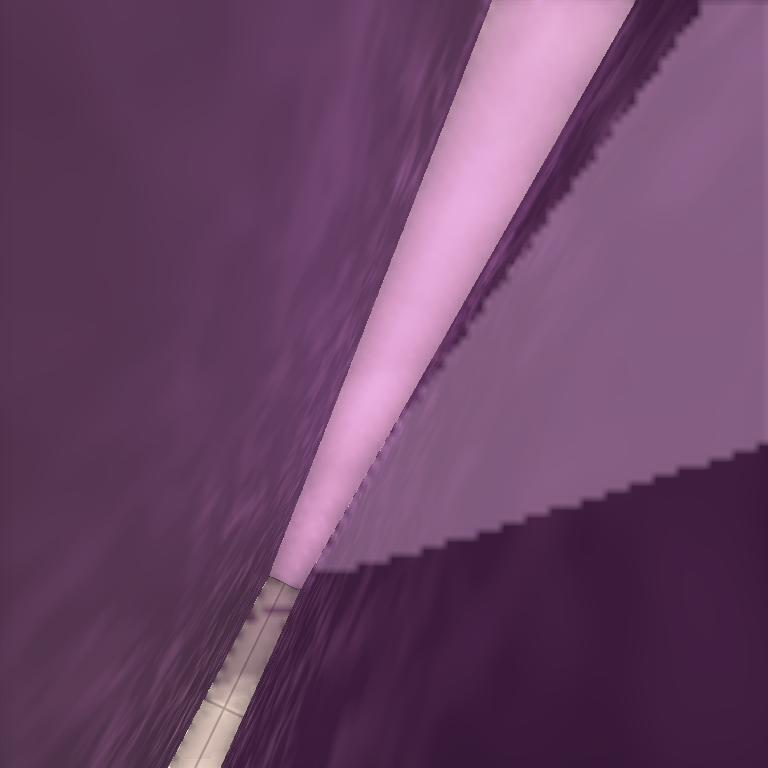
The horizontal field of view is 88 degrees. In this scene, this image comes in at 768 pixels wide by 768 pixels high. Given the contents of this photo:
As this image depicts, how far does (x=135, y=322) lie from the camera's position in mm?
85

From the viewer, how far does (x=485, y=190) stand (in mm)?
396

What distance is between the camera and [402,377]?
1.866 ft

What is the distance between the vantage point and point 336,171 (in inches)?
6.28

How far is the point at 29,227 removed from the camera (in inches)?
2.17

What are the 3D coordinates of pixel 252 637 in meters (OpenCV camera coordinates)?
(-0.342, 0.660, 1.027)

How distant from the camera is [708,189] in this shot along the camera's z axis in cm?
8.7

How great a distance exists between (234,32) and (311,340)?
0.19 meters

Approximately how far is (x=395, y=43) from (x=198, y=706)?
1157mm

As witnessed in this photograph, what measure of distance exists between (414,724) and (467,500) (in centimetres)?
6.5

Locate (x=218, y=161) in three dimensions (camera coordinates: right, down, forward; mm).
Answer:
(-37, -49, 87)

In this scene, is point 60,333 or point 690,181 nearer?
point 60,333

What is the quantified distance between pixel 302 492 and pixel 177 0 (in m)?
0.83

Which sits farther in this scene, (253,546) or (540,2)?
(253,546)

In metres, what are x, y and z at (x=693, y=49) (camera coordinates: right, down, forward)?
(0.106, -0.114, 0.135)

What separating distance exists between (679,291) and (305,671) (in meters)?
0.37

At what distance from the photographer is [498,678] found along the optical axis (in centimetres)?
7.8

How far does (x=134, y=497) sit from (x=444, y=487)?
12.0cm

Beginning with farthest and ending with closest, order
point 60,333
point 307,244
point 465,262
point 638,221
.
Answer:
point 465,262 → point 307,244 → point 638,221 → point 60,333

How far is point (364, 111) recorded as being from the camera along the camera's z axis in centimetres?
15.8

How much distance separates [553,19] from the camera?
1.022ft

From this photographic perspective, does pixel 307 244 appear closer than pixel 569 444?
No

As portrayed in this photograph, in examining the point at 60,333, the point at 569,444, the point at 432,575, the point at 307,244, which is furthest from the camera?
the point at 307,244
